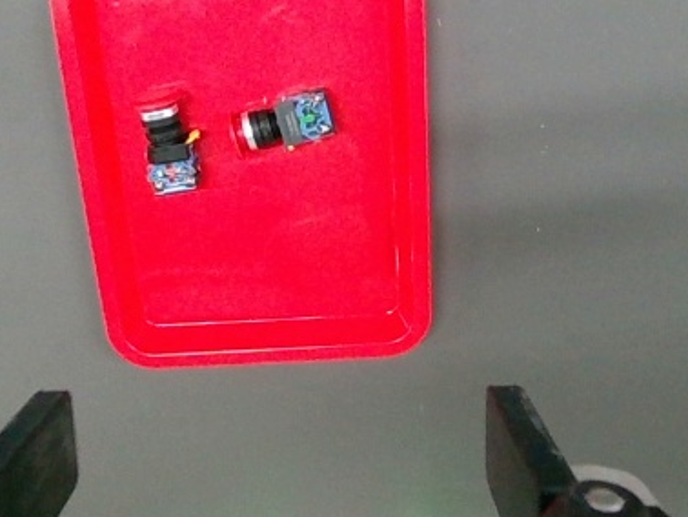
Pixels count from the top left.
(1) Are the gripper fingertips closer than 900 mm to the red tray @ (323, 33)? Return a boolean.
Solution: True
